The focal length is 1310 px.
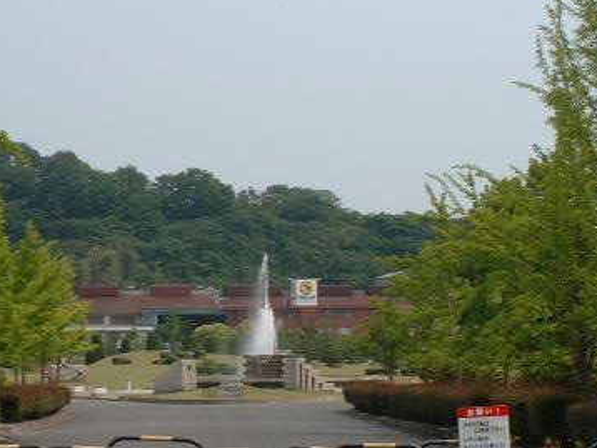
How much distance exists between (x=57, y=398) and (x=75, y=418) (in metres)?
1.32

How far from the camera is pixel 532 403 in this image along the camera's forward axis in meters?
23.7

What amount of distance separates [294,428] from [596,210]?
17.9 m

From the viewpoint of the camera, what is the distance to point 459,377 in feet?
117

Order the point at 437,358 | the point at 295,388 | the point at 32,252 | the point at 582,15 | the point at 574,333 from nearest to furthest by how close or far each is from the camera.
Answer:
the point at 582,15, the point at 574,333, the point at 437,358, the point at 32,252, the point at 295,388

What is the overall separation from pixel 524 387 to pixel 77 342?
21286mm

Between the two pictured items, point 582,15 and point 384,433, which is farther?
point 384,433

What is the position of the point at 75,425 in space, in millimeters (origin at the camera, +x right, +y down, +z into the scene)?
(-6670, 6044, 38913)

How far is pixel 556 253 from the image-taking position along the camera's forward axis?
21.2 metres

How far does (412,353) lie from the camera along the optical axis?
34.9m

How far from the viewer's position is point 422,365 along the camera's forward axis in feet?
111

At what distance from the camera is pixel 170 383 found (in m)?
66.6

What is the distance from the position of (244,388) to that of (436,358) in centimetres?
3280

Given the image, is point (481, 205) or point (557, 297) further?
point (481, 205)

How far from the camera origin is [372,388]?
141 ft

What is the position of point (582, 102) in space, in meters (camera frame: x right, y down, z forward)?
(4.05, -1.73, 19.07)

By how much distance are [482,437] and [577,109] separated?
5550 mm

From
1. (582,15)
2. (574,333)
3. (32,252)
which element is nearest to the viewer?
(582,15)

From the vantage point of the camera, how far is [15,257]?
36.3 meters

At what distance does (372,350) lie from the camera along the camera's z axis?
52.0 m

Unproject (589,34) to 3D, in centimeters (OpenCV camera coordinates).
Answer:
(416, -272, 1922)

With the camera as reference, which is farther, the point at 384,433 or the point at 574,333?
the point at 384,433

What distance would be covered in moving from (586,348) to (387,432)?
10778mm
